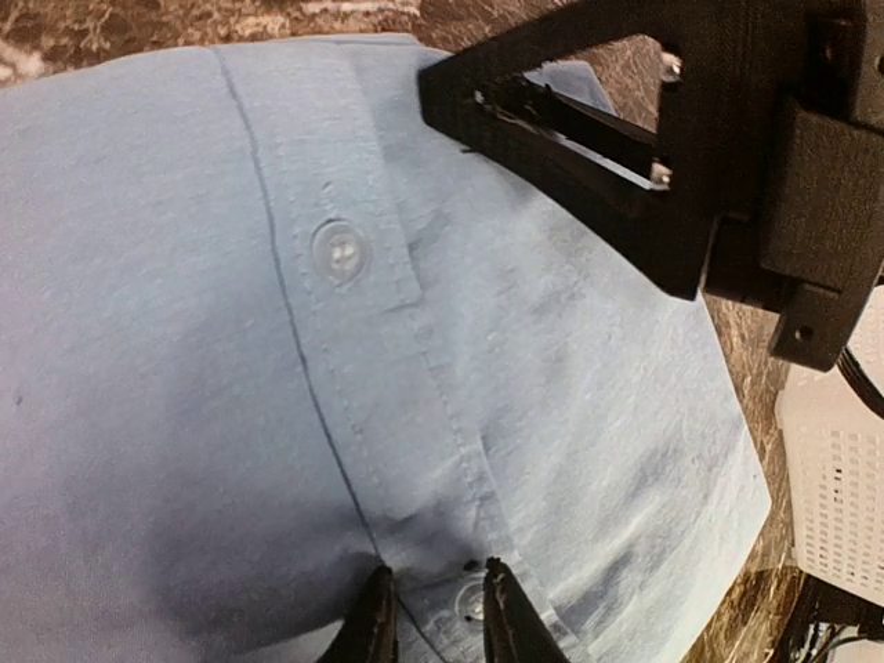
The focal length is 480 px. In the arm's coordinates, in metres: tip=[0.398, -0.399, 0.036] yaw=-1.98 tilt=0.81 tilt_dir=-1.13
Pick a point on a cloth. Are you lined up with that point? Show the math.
Cloth: pixel (311, 348)
Where the gripper would land if lowered vertically: (430, 579)
Gap right in the picture ≈ -0.026 m
Gap up in the picture ≈ 0.051 m
Picture right, in the arm's axes = (cos(yaw), sin(yaw)) = (cos(-1.98), sin(-1.98)) = (-0.398, -0.917)
Picture up, in the arm's axes = (-sin(yaw), cos(yaw)) = (0.917, -0.398)
Move = gap right * picture right + gap up * picture up = -0.026 * (-0.398, -0.917) + 0.051 * (0.917, -0.398) = (0.057, 0.004) m
Target = tip + move = (0.398, -0.399) + (0.057, 0.004) = (0.455, -0.395) m
Distance to move = sqrt(0.057^2 + 0.004^2) = 0.057 m
Lined up (within 0.02 m)? 0.057 >= 0.02, so no
